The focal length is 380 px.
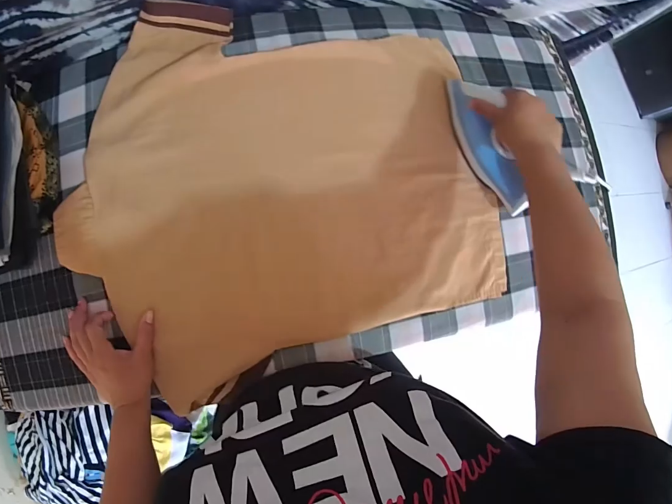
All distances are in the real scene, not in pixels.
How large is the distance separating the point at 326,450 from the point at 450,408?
0.322ft

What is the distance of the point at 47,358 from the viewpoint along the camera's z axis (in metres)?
0.40

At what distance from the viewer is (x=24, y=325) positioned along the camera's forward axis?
1.283ft

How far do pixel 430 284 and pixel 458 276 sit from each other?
4.5 cm

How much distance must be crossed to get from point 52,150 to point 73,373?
316 millimetres

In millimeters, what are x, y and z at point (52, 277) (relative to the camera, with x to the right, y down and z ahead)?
(-375, 25, 402)

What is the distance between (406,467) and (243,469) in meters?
0.12

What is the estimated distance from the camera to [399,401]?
0.27m

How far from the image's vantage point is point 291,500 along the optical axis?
0.21 meters

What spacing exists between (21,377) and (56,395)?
2.62 inches

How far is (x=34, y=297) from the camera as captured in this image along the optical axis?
0.40m

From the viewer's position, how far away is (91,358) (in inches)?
14.63

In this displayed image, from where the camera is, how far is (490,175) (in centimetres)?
49.4

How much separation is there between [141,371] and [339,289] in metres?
0.27

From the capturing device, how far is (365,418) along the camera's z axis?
0.868ft

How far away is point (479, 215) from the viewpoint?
51.7 cm

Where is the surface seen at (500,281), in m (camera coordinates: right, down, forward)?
(0.242, 0.037, 0.518)

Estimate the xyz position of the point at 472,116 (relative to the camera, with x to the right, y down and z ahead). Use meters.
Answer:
(0.196, -0.193, 0.488)
